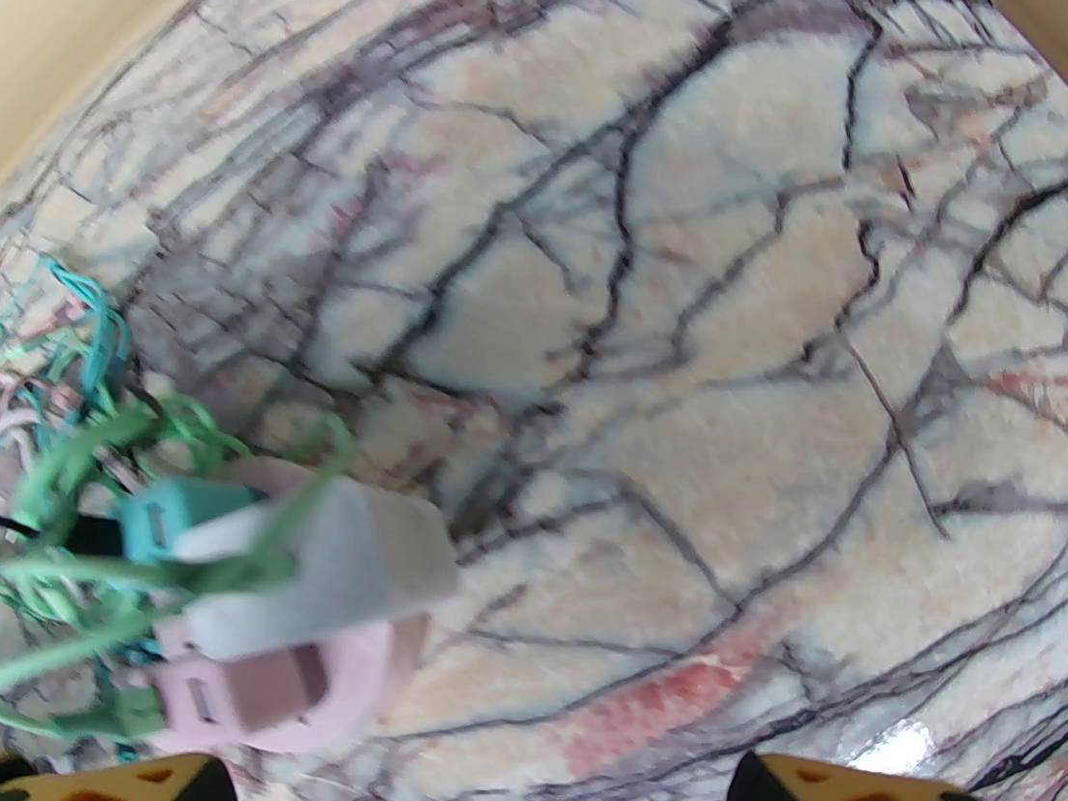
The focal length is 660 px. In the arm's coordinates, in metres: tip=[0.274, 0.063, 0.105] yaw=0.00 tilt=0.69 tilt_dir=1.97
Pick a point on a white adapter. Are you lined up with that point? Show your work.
White adapter: pixel (375, 556)
Going straight down, the gripper lands at: (605, 633)
Offset right in the picture ≈ -0.038 m
Offset up in the picture ≈ 0.029 m
Picture right, in the arm's axes = (cos(yaw), sin(yaw)) = (cos(0.00), sin(0.00)) = (1.000, 0.000)
Picture up, in the arm's axes = (-sin(yaw), cos(yaw)) = (0.000, 1.000)
Move = offset right · picture right + offset up · picture up = -0.038 · (1.000, 0.000) + 0.029 · (0.000, 1.000) = (-0.038, 0.029) m
New position = tip + move = (0.274, 0.063) + (-0.038, 0.029) = (0.236, 0.092) m
Distance to move = √((-0.038)² + 0.029²) = 0.048 m
Lined up (within 0.02 m)? 0.048 ≥ 0.02, so no
